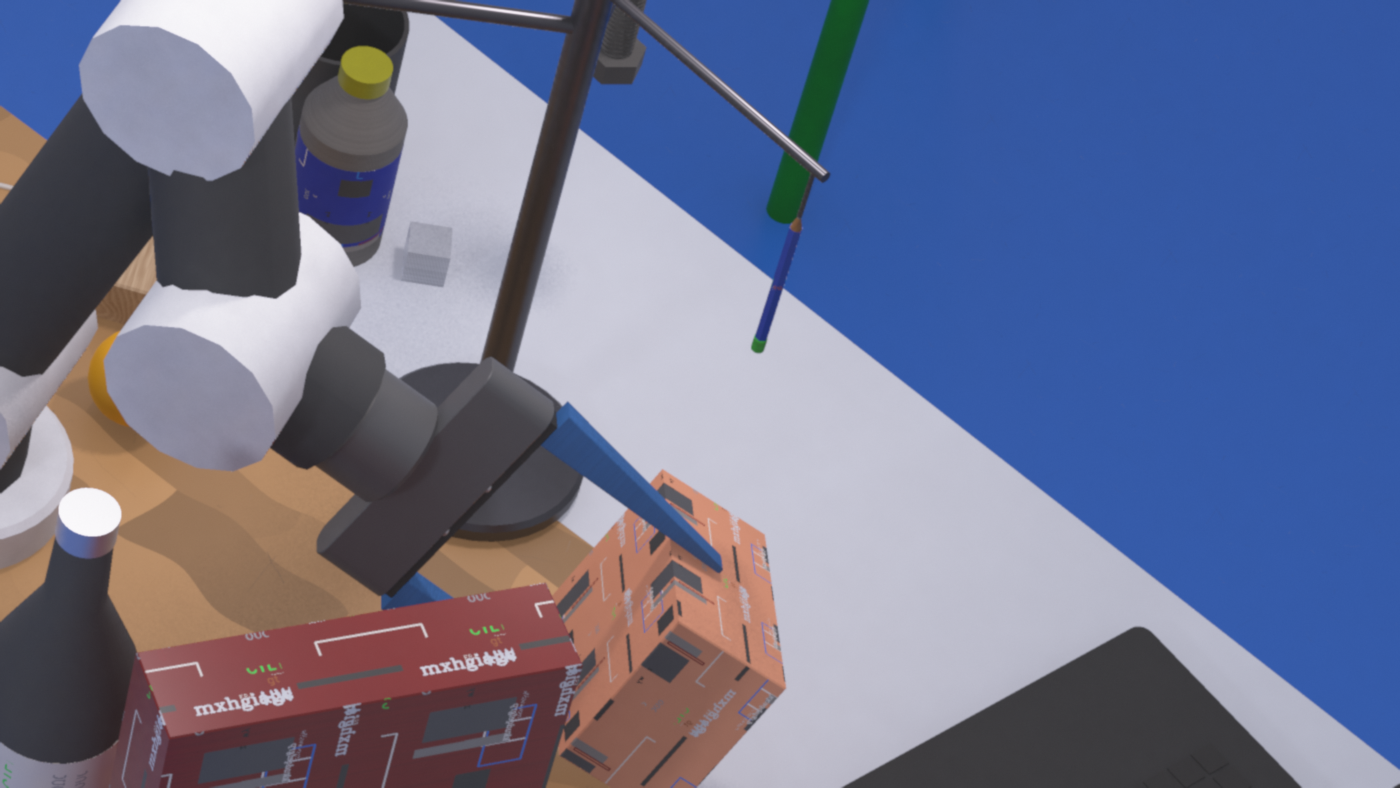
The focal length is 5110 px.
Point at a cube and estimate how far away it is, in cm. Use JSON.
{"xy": [427, 254], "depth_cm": 300.2}
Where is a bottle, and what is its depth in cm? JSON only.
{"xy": [351, 152], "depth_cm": 294.2}
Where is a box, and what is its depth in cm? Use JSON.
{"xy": [669, 647], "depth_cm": 261.1}
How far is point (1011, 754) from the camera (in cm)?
285.9
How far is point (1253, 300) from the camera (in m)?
4.066
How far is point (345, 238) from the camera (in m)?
2.995
